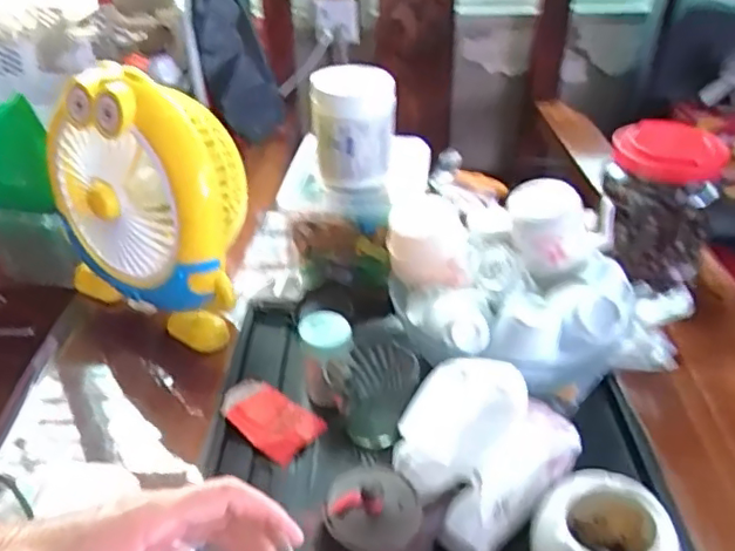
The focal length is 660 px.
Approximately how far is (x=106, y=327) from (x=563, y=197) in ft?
1.723

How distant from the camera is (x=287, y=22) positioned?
131.1 centimetres

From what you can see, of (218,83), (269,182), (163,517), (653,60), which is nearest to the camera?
(163,517)

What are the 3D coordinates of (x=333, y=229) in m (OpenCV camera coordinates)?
(-0.038, -0.051, 0.729)

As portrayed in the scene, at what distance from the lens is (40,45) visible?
1.177 meters

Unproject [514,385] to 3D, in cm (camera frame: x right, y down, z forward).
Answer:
(11.3, 8.5, 50.9)

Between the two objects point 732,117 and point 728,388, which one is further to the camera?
point 732,117

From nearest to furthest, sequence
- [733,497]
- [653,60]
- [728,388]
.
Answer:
[733,497] < [728,388] < [653,60]

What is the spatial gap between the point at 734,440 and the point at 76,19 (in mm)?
1299

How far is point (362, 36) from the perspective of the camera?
1.355 m

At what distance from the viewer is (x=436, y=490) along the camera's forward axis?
1.616 feet

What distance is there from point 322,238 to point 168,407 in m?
0.283

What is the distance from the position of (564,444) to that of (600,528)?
66 millimetres

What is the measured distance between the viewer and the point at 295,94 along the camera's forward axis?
140.1 cm

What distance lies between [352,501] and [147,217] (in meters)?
0.346

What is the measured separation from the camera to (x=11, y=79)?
3.582 feet

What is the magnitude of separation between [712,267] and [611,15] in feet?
2.512

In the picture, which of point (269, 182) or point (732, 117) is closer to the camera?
point (269, 182)

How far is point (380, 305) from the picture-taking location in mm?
766

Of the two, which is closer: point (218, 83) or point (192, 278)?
point (192, 278)

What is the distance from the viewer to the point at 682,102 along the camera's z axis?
1.310m

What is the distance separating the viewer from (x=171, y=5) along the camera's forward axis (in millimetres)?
1278

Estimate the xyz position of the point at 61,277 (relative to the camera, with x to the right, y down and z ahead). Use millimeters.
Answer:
(-415, 2, 886)
